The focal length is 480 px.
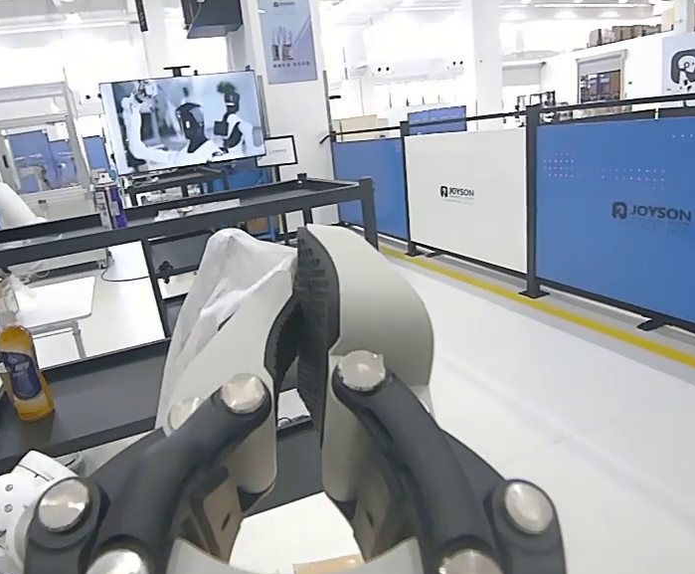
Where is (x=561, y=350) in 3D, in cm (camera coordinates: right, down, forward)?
(100.3, 33.4, 241.9)

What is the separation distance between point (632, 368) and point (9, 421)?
230.1 centimetres

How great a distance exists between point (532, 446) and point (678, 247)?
4.008 ft

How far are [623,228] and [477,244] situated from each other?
1039 millimetres

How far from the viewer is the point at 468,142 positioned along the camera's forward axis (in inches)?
126.54

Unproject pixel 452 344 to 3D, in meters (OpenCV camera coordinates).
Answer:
(0.510, 0.329, 2.535)

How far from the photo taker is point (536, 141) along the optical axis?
2.773 m

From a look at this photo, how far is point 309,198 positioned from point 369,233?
133 mm

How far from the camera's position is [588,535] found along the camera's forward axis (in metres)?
1.450

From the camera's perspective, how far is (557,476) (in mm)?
1662

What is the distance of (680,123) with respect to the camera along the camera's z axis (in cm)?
208.3

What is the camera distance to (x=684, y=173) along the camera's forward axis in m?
2.137

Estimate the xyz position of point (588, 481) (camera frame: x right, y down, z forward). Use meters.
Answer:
(0.750, 0.629, 1.631)

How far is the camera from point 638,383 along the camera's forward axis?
6.954 feet

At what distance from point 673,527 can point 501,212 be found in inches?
78.90

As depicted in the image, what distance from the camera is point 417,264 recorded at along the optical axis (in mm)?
3809

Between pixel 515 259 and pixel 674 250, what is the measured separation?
95.8cm

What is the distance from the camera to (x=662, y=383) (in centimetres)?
210.7
